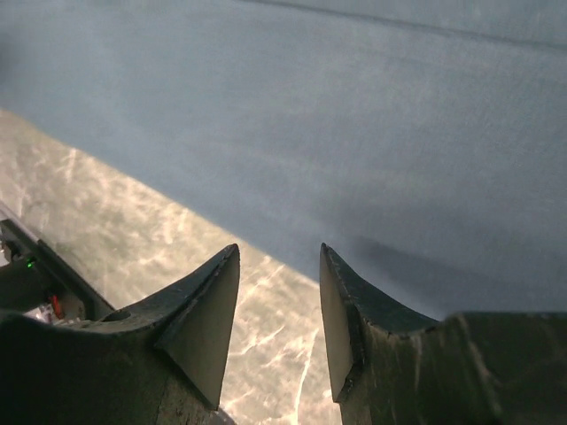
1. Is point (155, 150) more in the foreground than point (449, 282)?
No
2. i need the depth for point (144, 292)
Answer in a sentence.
The z-distance from the camera to point (144, 292) is 12 inches.
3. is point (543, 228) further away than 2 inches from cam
Yes
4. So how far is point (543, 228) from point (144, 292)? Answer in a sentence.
The distance separating point (543, 228) and point (144, 292) is roughly 12 inches.
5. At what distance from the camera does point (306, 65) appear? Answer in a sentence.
The depth of point (306, 65) is 6 inches.
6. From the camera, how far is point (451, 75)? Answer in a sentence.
Point (451, 75) is at a depth of 5 inches.
